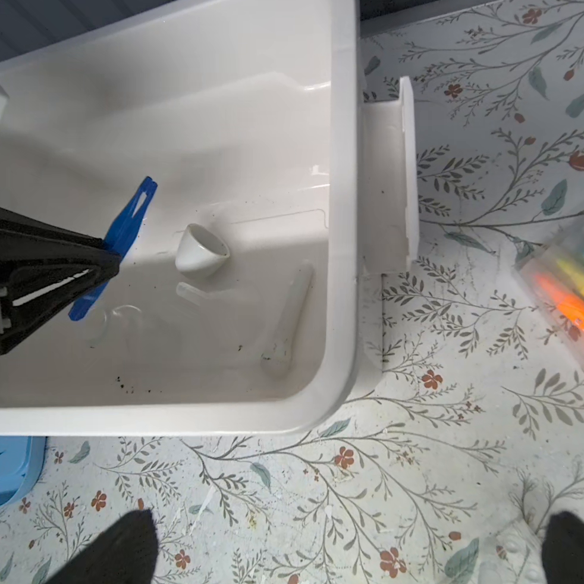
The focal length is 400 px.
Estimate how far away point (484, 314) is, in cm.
31.3
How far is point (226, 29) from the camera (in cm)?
24.7
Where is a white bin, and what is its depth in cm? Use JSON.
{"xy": [206, 96], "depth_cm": 29.3}
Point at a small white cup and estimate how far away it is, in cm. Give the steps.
Position in the image: (202, 251)
Edges: (184, 274), (213, 234)
Size in pixels = √((213 - 184)² + (274 - 234)²) = 49 px
Physical size ≈ 4.5 cm
Depth = focal length · physical size / size in pixels = 400 · 4.5 / 49 = 36.7 cm
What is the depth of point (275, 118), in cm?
31.1
